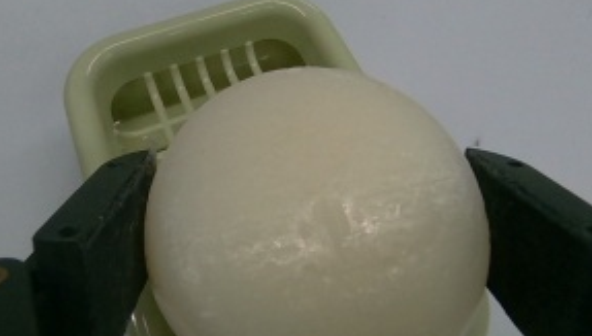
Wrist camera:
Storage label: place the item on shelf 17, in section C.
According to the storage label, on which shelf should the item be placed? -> The item should be placed on shelf 17.
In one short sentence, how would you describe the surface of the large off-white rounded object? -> Its surface is mostly smooth, with slightly uneven, shiny patches.
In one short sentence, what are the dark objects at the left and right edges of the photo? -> They are the fingers of a gripper.
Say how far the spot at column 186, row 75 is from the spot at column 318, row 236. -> 9.0 cm
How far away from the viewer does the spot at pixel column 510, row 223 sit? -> 8.4 cm
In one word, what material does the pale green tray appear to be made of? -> Plastic
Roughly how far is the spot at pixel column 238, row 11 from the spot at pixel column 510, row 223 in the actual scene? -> 9.9 cm
